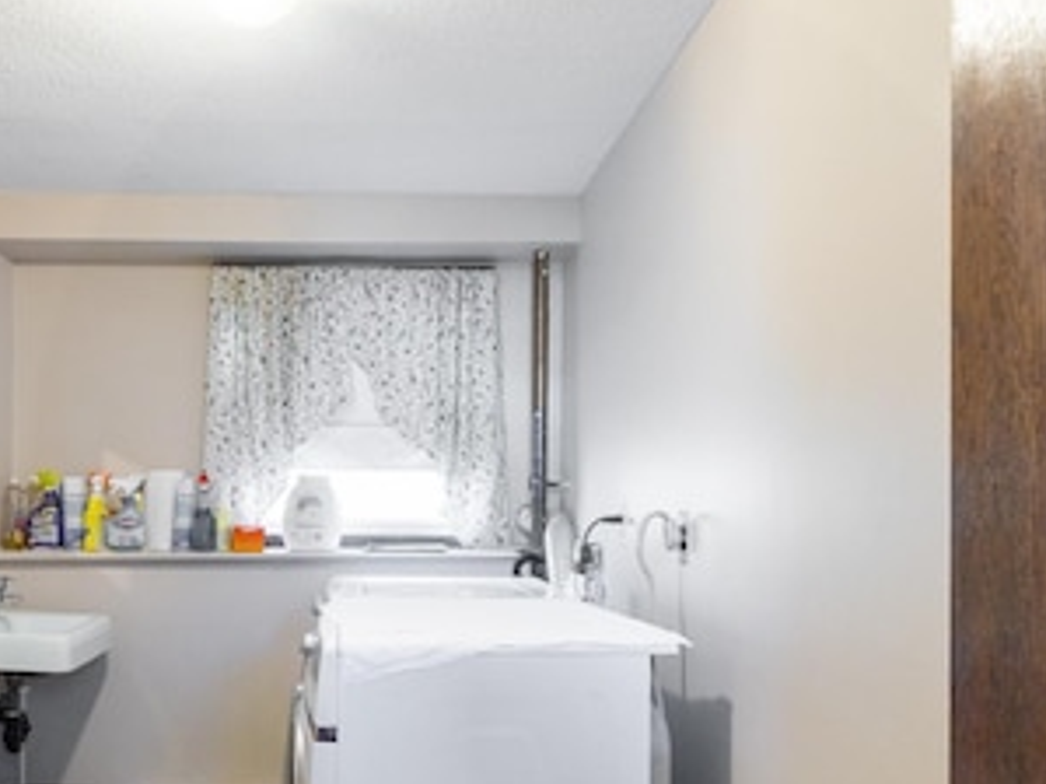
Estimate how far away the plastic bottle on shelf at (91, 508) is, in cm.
377.5
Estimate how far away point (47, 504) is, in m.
3.729
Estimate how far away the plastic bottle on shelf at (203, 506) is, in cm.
384.6
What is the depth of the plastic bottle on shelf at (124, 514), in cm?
377.5
